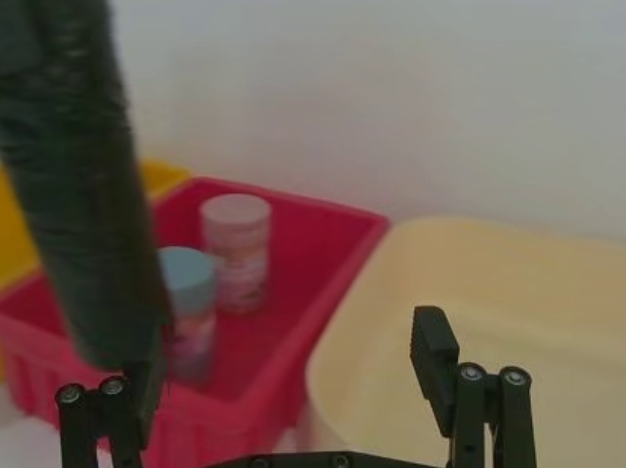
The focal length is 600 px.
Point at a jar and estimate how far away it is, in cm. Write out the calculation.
Pixel: (236, 219)
Edges: (236, 193), (236, 313)
Span in the image = 313 - 193 = 120 px
Physical span ≈ 8.7 cm
Depth = focal length × physical span / span in the image = 600 × 8.7 / 120 = 43.5 cm
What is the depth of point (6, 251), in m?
0.52
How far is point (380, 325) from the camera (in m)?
0.41
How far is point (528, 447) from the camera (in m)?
0.13
